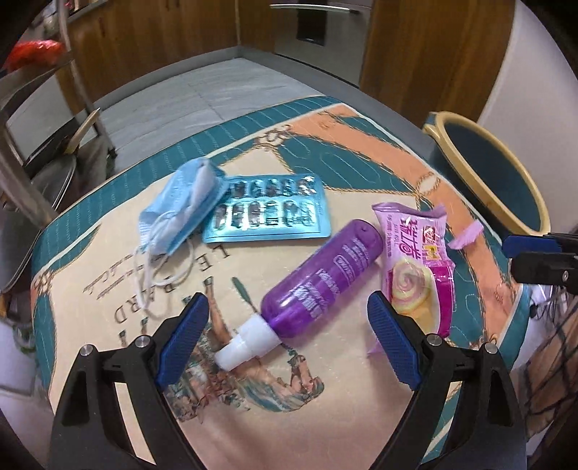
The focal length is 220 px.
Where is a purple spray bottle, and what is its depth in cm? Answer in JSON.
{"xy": [303, 296], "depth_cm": 11.5}
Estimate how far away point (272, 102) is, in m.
0.73
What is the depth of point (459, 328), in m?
0.12
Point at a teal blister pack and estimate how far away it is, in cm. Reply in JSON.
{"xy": [263, 206], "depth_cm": 17.0}
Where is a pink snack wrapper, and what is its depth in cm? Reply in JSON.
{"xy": [418, 276], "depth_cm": 10.4}
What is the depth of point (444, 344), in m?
0.06
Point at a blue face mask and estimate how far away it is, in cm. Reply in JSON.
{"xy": [195, 188], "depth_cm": 15.0}
